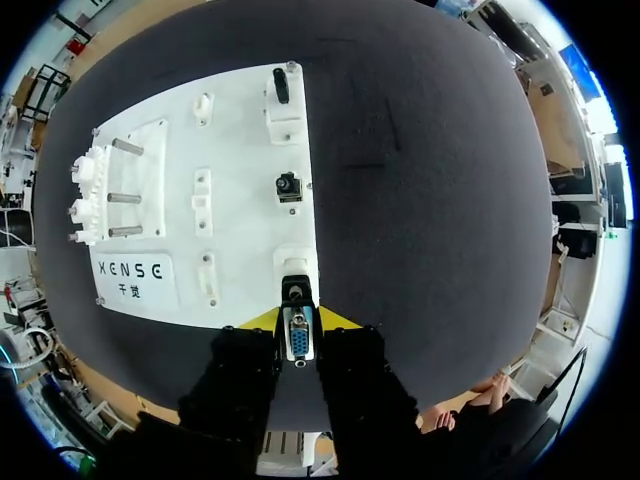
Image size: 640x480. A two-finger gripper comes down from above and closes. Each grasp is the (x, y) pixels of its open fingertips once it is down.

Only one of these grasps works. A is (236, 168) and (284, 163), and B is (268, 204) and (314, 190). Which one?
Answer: B

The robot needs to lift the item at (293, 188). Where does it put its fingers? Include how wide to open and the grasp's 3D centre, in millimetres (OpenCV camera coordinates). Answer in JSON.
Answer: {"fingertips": [[265, 193], [315, 187]], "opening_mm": 39, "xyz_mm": [-14, -34, 162]}

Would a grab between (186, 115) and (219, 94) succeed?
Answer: Yes

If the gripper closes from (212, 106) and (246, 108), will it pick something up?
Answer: No

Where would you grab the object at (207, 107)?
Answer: [[190, 108], [221, 106]]

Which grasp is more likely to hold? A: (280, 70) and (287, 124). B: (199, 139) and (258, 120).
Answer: A

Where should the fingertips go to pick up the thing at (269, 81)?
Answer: [[256, 100], [308, 101]]

